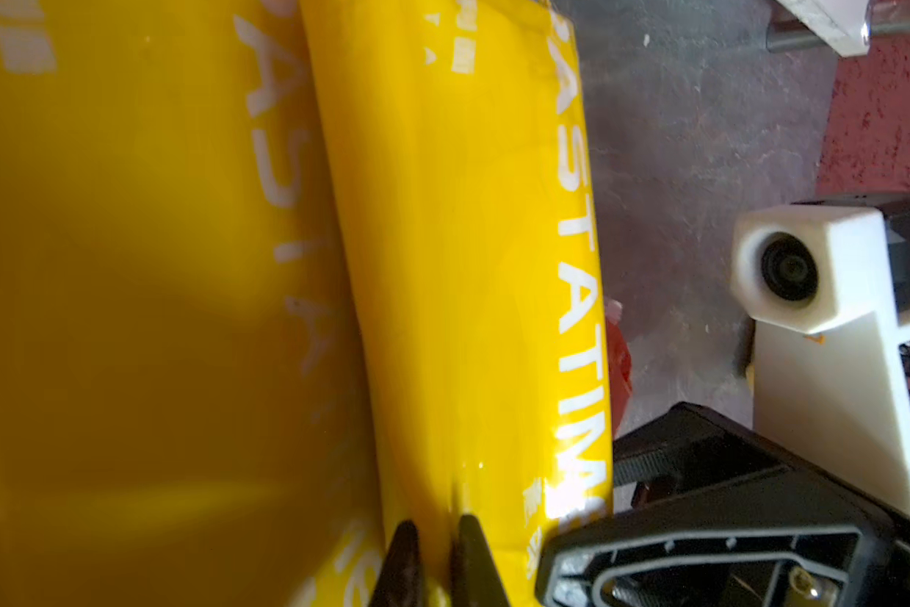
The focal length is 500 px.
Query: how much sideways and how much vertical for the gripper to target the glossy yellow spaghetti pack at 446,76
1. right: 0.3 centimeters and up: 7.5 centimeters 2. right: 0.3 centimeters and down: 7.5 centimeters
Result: 1
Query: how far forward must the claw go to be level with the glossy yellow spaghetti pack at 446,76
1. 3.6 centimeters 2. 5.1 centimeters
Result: 1
